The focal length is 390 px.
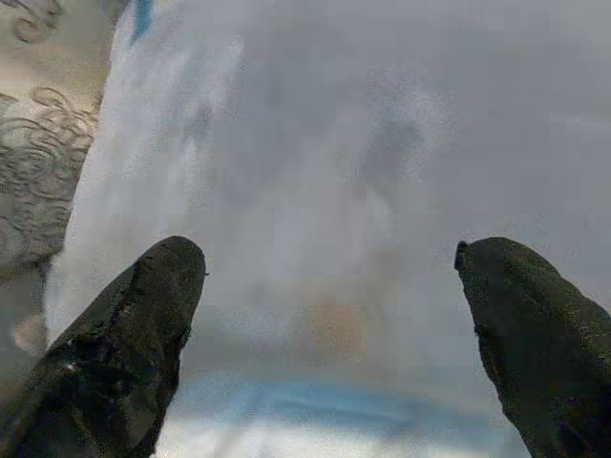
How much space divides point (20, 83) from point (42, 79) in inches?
0.63

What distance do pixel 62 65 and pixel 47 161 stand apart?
0.277 ft

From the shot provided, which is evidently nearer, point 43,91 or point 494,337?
point 494,337

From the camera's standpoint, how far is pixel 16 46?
1.031 ft

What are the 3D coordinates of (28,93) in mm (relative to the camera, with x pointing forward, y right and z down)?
(325, -232, -112)

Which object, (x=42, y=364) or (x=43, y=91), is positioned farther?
(x=43, y=91)

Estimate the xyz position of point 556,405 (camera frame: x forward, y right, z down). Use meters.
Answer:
(0.066, 0.043, 0.031)

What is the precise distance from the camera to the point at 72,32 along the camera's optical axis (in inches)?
12.94

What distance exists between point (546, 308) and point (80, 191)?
0.373m

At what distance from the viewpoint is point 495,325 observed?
8.4 centimetres

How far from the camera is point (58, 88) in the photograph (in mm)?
335

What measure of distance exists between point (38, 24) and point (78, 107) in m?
0.068

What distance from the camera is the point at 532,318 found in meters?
0.071

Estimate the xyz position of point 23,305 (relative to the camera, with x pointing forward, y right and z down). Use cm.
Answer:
(33.2, -24.1, 6.9)

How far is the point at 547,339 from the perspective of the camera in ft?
0.222

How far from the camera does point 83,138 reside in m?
0.349

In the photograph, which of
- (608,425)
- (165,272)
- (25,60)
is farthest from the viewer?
(25,60)

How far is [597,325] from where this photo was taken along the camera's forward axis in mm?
63

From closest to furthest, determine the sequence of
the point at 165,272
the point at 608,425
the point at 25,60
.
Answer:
the point at 608,425 → the point at 165,272 → the point at 25,60

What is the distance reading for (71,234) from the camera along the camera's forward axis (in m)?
0.344

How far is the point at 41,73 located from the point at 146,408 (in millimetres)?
362
